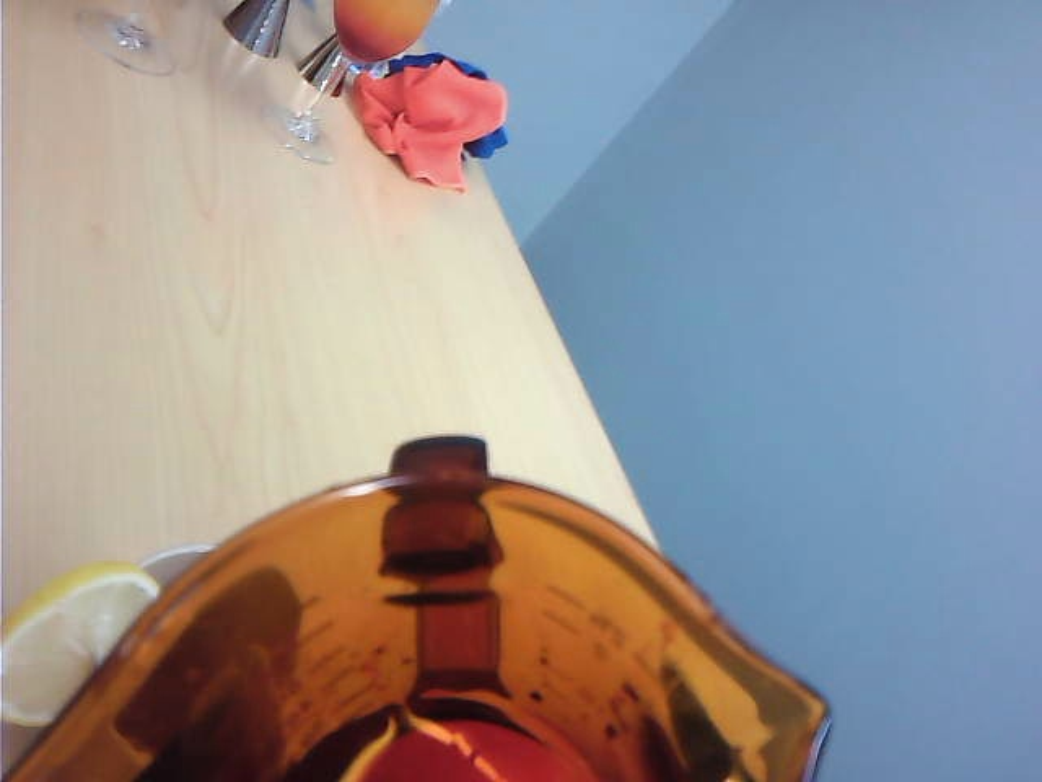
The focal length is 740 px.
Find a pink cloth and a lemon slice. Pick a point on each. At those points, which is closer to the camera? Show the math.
Pink cloth: at (420, 113), depth ≈ 80.3 cm
Lemon slice: at (67, 628), depth ≈ 21.7 cm
Comparison: 21.7 < 80.3
Closer: lemon slice
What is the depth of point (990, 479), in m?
1.426
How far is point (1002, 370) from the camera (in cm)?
145.9
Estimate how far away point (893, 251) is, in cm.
166.8
